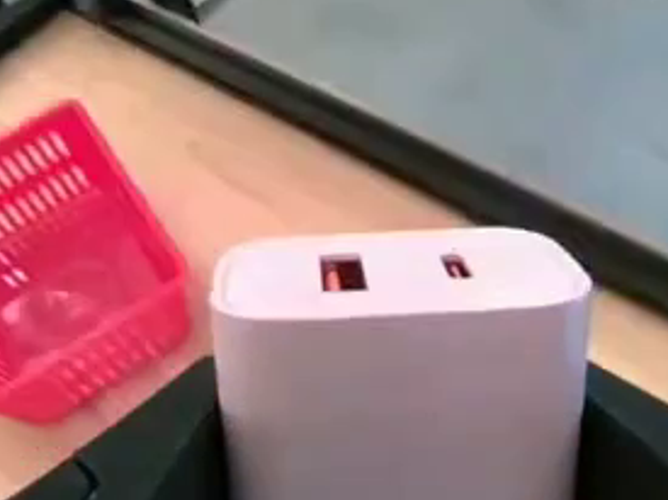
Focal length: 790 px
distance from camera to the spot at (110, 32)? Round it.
55cm
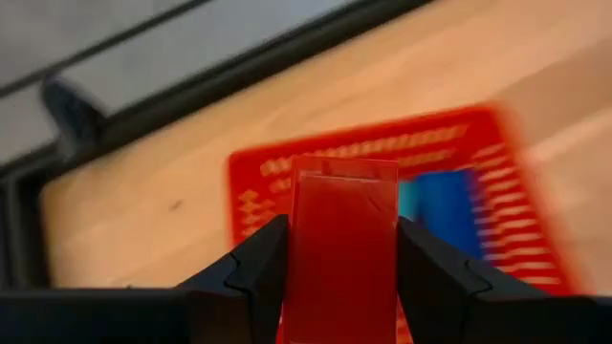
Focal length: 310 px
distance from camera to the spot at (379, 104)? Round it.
24cm
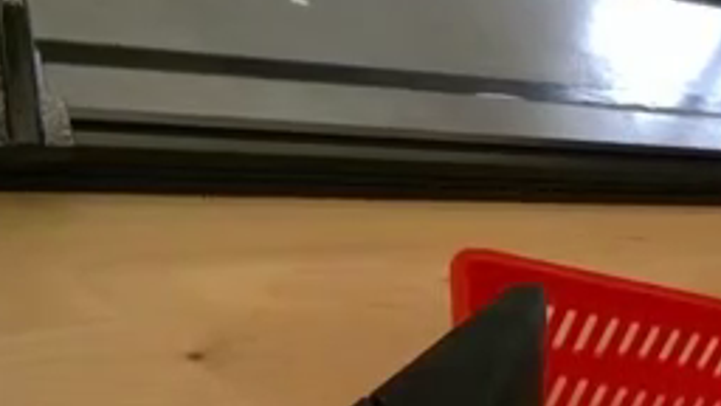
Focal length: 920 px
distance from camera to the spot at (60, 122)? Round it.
31cm
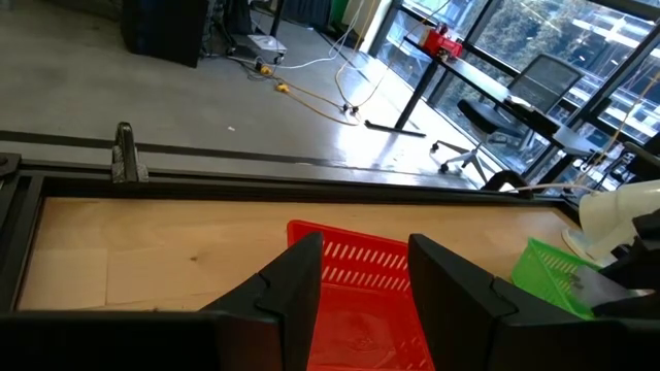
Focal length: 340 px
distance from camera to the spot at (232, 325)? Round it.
4cm
